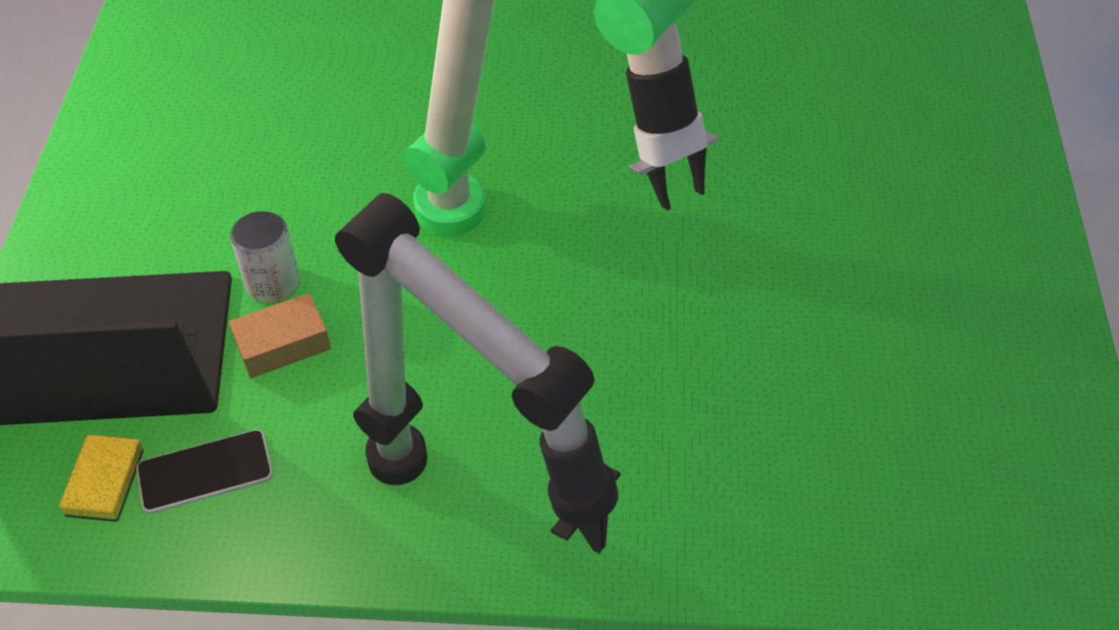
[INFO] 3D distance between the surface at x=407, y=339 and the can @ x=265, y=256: 0.21 m
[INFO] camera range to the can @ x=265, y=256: 1.70 m
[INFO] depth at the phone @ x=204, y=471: 1.60 m
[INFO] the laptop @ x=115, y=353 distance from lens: 1.52 m
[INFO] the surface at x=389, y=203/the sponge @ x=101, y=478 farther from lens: the sponge @ x=101, y=478
